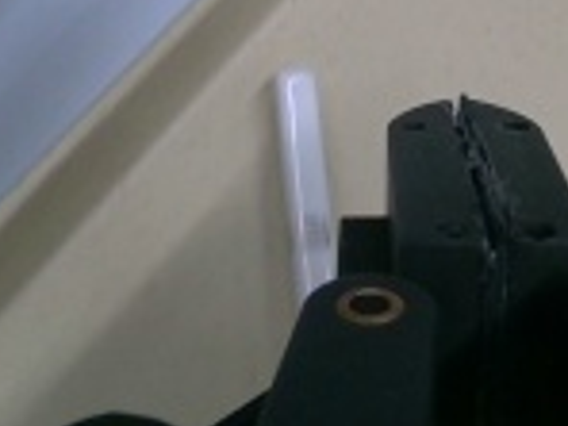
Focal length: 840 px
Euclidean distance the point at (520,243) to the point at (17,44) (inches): 4.6
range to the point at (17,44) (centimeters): 15.9
